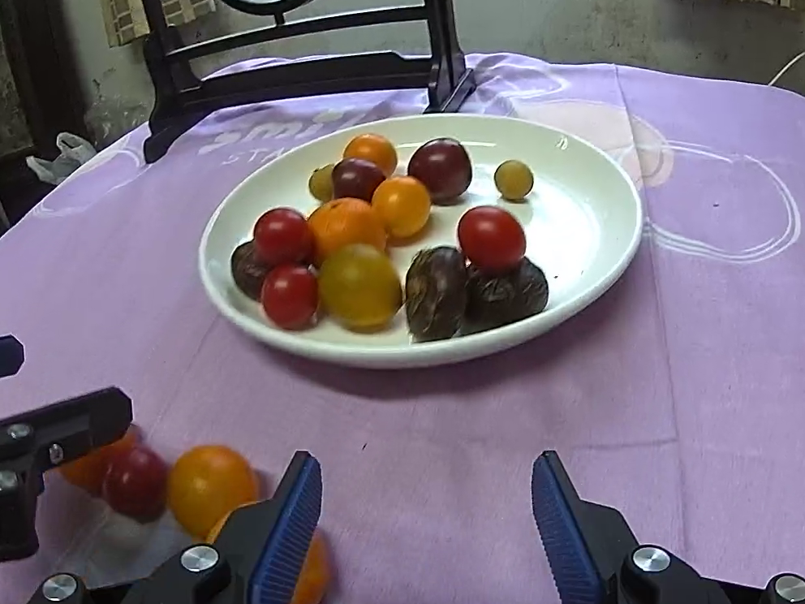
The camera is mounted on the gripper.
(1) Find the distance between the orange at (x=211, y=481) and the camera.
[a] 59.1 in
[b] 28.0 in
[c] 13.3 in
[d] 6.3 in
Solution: [d] 6.3 in
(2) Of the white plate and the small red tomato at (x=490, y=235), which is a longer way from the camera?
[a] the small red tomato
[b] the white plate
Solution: [b] the white plate
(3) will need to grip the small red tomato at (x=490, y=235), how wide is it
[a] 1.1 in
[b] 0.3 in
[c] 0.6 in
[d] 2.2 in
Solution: [a] 1.1 in
